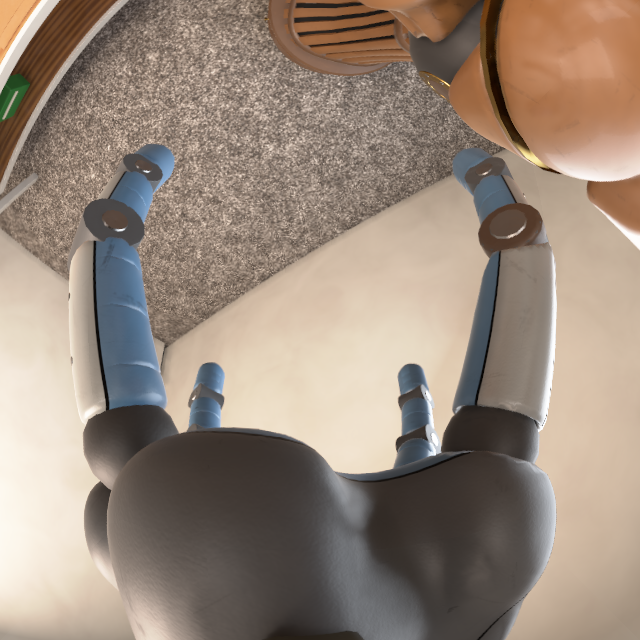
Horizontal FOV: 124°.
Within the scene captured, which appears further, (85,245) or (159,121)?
(159,121)

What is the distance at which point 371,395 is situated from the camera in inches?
46.91

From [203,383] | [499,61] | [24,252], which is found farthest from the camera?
[24,252]

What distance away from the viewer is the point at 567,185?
42.90 inches

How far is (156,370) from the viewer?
62 mm

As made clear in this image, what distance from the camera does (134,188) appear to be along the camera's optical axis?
8.1cm

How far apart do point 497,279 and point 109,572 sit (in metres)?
0.122

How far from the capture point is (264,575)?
0.071 feet

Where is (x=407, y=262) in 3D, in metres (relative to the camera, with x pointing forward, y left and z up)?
(1.446, -0.447, 0.294)

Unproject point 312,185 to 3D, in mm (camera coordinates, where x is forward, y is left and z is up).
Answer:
(1565, 43, 767)

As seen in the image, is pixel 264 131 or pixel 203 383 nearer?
pixel 203 383

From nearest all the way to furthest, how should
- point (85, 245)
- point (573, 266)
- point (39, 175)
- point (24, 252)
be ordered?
point (85, 245) < point (573, 266) < point (39, 175) < point (24, 252)

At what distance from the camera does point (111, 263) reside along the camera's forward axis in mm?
61

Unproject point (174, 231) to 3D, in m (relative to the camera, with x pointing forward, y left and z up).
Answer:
(1.611, 0.895, 0.544)

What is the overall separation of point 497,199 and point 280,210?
1.713 metres

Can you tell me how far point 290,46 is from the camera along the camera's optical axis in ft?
2.572

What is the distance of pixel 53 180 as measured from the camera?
1103 mm

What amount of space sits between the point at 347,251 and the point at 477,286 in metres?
0.820

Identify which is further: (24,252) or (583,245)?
(24,252)

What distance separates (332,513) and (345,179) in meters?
1.751

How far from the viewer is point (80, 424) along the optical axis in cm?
134.8

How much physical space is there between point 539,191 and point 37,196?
296.1cm

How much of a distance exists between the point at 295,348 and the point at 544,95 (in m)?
1.522
